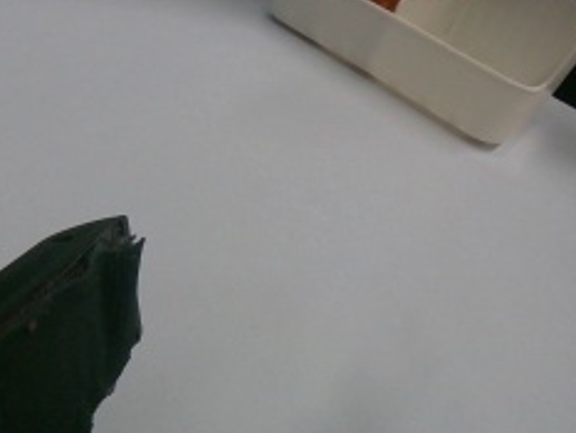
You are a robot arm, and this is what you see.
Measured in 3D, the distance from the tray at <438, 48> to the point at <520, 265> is 15.3 cm.
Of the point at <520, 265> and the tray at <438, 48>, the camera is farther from the tray at <438, 48>.
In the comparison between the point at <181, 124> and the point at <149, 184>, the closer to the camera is the point at <149, 184>.
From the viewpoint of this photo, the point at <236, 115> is 30.1 cm away.
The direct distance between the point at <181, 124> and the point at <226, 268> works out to 9.8 cm.
